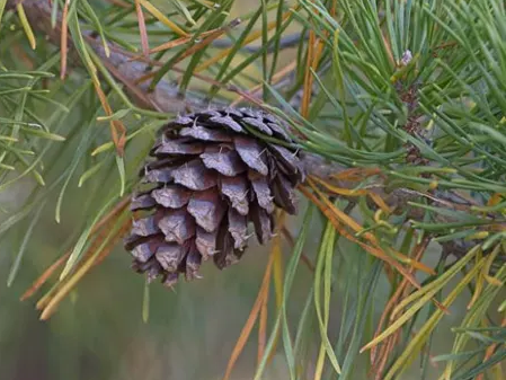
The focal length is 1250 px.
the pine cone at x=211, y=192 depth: 32.5 centimeters
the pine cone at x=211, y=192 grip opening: 3.8 centimeters
